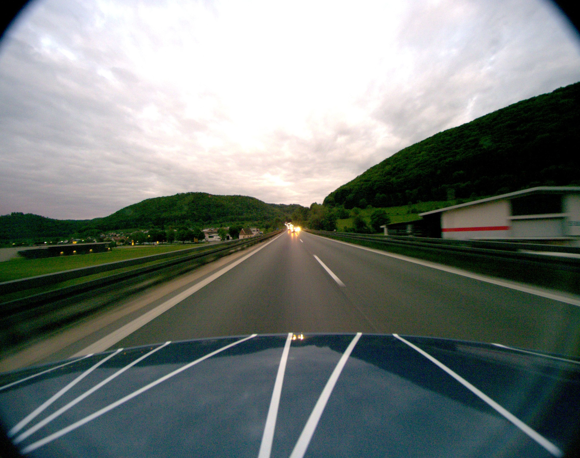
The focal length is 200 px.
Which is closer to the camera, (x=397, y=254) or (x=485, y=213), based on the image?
(x=397, y=254)

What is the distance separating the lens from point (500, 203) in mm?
30241

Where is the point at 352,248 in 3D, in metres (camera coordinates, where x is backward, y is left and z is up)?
(-15.92, -4.76, -1.34)

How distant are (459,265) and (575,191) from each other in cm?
3587

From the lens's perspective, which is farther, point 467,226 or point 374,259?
point 467,226

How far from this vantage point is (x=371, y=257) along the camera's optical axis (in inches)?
426

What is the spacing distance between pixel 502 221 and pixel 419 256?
3273 cm

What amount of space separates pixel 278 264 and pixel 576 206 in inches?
1599

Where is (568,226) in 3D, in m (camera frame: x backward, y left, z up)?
(-26.33, -35.88, 0.61)

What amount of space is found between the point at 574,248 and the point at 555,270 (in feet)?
63.0

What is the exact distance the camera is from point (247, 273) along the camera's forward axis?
25.9 ft

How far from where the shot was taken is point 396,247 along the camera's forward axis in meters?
11.6

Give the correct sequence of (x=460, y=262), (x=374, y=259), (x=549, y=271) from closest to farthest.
(x=549, y=271)
(x=460, y=262)
(x=374, y=259)

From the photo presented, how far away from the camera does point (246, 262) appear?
34.7 feet

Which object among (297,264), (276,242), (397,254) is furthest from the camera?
(276,242)

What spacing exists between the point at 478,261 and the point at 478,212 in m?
34.6

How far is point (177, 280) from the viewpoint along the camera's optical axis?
7.31 meters

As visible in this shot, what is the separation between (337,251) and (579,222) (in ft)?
116

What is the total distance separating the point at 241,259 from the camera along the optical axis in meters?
12.0

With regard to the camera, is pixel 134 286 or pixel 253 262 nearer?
pixel 134 286

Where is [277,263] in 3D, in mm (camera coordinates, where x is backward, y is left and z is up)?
(-10016, 673, -1578)

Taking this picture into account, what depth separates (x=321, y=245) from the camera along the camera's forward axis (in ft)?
61.3

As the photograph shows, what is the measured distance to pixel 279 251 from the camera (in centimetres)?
1545
